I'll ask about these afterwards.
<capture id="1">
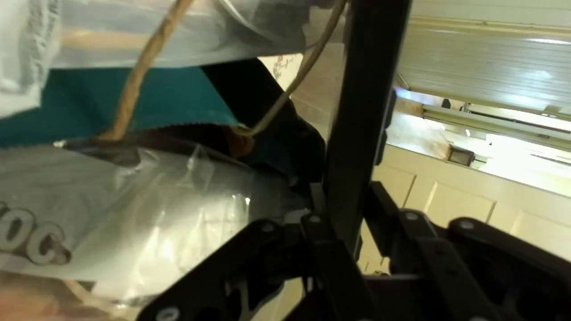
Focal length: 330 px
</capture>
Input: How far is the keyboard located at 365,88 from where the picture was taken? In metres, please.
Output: Around 0.138 m.
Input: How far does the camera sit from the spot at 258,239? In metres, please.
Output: Around 0.112 m.
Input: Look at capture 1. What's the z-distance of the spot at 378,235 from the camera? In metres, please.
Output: Around 0.144 m.
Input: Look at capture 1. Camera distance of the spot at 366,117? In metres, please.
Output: Around 0.142 m.
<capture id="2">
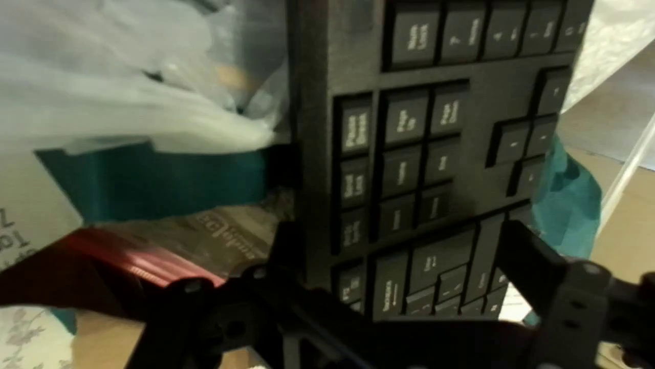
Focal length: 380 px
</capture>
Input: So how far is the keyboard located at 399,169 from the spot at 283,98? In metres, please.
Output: Around 0.048 m.
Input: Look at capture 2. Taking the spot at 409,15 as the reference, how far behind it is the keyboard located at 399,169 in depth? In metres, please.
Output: Around 0.026 m.
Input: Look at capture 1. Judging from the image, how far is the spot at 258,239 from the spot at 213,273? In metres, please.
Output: Around 0.021 m.
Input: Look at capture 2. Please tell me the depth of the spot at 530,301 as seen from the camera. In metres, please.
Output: Around 0.134 m.
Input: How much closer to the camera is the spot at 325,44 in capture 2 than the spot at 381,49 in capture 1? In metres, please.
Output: 0.027 m.
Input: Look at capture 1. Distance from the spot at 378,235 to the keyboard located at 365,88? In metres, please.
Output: Around 0.064 m.
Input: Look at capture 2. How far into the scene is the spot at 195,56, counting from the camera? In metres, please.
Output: Around 0.104 m.
